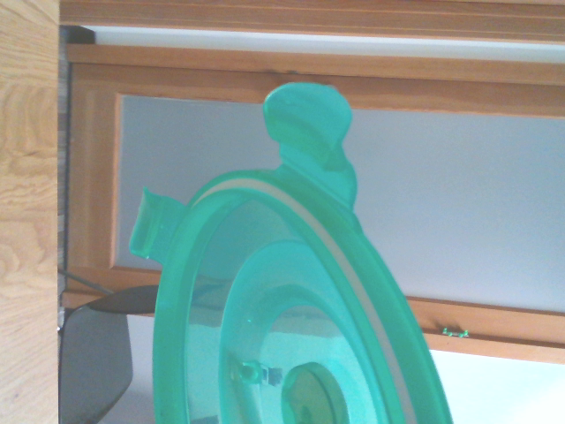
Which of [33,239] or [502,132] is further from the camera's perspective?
[502,132]

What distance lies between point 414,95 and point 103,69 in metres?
1.158

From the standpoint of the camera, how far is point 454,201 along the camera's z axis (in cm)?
190.2

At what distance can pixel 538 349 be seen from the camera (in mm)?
1889

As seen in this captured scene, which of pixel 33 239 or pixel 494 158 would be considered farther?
pixel 494 158

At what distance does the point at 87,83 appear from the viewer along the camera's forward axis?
2058 millimetres

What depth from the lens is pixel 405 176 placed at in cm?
191.8

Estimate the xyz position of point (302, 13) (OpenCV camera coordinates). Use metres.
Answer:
(0.058, -0.607, 1.689)

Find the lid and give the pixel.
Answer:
(291,309)

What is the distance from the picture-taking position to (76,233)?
2111 millimetres

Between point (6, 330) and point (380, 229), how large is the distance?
5.270 feet

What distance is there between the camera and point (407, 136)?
190.3cm

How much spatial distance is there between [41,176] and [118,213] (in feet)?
5.481

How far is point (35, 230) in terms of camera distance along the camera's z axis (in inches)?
18.67

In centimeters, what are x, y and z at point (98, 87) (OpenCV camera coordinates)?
(-70.6, -45.8, 205.3)

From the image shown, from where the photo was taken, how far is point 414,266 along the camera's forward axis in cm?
194.3

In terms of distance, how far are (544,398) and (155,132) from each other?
5.598 ft
